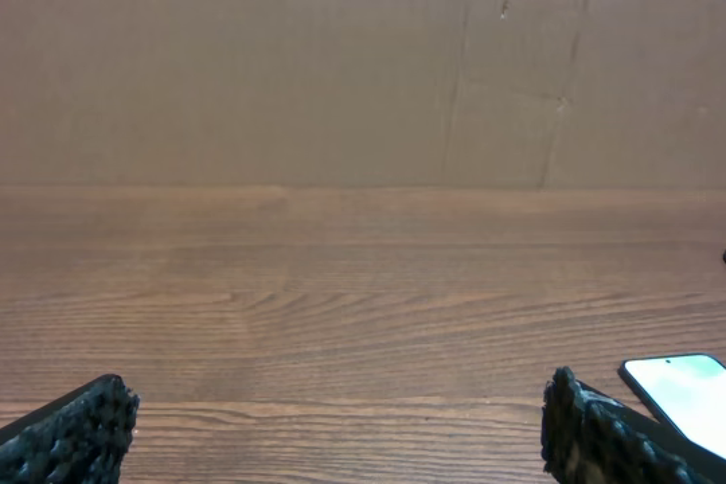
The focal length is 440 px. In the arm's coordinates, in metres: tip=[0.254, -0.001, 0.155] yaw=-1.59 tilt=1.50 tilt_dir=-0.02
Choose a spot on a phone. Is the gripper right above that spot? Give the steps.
Phone: at (695, 395)
Spot straight below the gripper: below the image
Offset right in the image ≈ 0.248 m
Offset up in the image ≈ 0.141 m
Image right, in the arm's axes = (cos(yaw), sin(yaw)) = (cos(-1.59), sin(-1.59)) = (-0.019, -1.000)
Image up, in the arm's axes = (-sin(yaw), cos(yaw)) = (1.000, -0.019)
Move = offset right * image right + offset up * image up = 0.248 * (-0.019, -1.000) + 0.141 * (1.000, -0.019) = (0.136, -0.251) m
New position = tip + move = (0.254, -0.001) + (0.136, -0.251) = (0.390, -0.252) m
Length of the move = sqrt(0.136^2 + (-0.251)^2) = 0.285 m
Lined up (within 0.02 m)? 0.285 >= 0.02, so no
